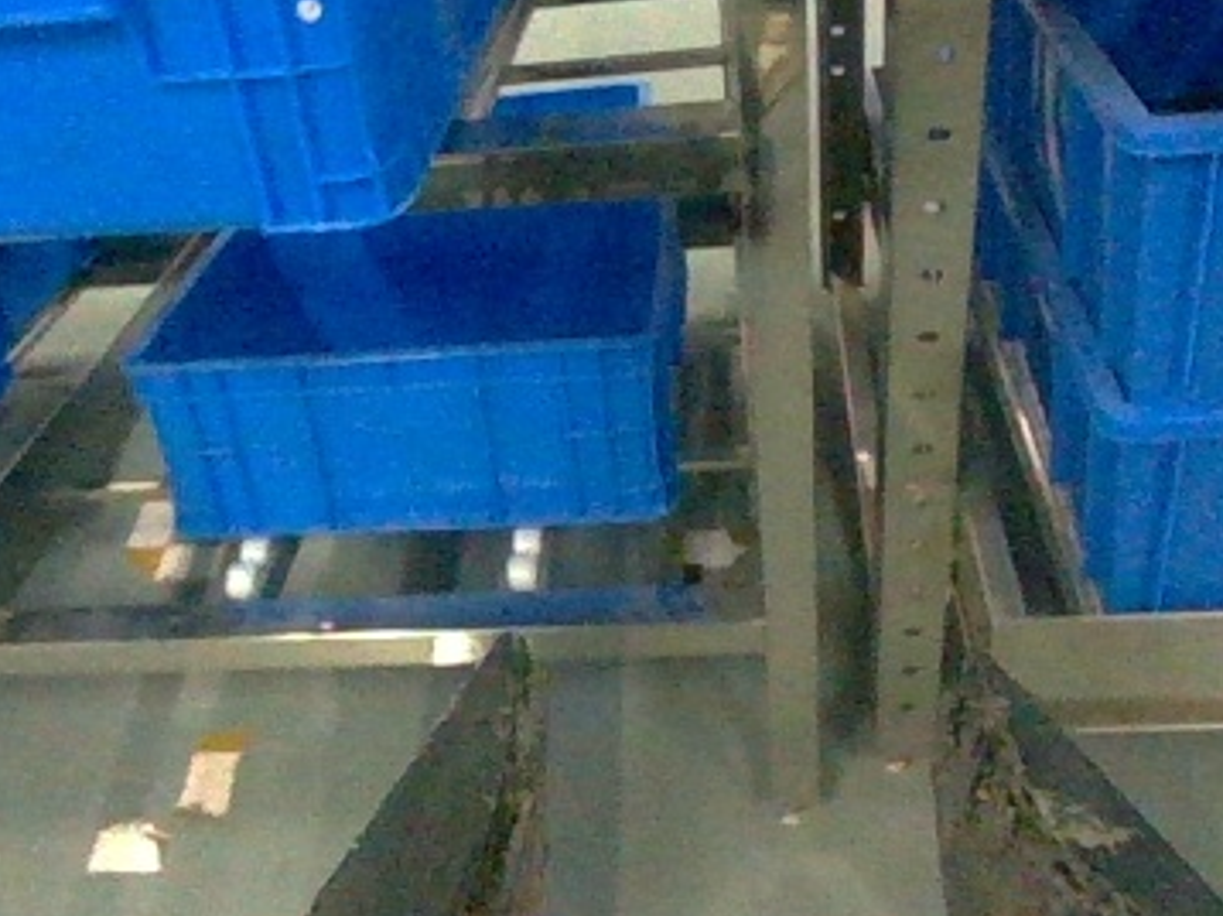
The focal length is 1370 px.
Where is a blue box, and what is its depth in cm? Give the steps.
Location: (438, 367)
Edge pixels: (135, 387), (674, 359)
Size in pixels = √((674 - 135)² + (387 - 359)²) = 540 px
True size ≈ 41.6 cm
Depth = focal length · true size / size in pixels = 1370 · 41.6 / 540 = 105.5 cm
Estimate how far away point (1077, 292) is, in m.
0.86
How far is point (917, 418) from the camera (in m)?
0.90
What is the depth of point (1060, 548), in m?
0.92
